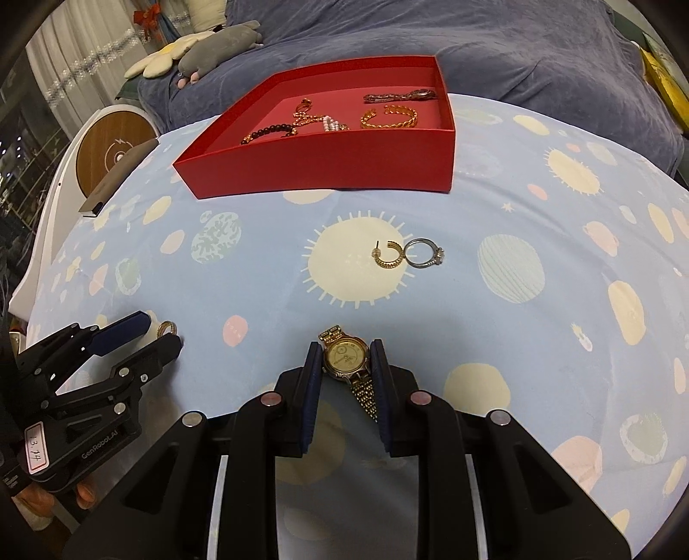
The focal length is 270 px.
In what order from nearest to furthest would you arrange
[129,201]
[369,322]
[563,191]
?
1. [369,322]
2. [563,191]
3. [129,201]

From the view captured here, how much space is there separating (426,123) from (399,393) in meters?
0.249

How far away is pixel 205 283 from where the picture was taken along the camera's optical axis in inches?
6.82

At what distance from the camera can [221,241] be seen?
19.2cm

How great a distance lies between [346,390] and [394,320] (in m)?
0.043

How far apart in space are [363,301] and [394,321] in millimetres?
21

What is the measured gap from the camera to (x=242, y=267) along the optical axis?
0.569 feet

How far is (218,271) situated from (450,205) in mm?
170

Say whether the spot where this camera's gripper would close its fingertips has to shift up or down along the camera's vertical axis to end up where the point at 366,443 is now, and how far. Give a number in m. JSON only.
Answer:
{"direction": "down", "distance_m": 0.039}

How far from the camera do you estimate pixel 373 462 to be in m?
0.099

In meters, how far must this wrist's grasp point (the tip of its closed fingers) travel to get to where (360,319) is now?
0.020

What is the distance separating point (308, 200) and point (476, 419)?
0.586 feet

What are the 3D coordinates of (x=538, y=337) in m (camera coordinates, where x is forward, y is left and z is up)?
(0.112, -0.104, -0.031)

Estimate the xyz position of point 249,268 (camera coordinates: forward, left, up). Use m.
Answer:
(0.172, 0.064, 0.008)

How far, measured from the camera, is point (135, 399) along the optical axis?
3.84 inches

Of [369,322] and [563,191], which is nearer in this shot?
[369,322]

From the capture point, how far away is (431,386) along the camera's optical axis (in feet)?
0.374

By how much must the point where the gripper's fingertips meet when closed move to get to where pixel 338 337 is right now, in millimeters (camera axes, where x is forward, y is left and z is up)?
(0, 4, 8)

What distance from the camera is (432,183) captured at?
6.56 inches

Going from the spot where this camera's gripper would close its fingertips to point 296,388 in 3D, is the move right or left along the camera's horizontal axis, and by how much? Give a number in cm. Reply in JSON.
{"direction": "left", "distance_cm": 1.8}

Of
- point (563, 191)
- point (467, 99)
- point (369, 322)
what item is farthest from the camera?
point (467, 99)

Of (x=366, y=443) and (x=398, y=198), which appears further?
(x=398, y=198)

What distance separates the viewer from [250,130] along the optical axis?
11.43 inches

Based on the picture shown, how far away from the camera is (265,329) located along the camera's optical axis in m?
0.146

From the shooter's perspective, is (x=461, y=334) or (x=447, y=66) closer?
(x=461, y=334)

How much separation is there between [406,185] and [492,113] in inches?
7.44

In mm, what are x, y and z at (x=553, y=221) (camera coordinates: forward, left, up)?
(145, -151, 43)
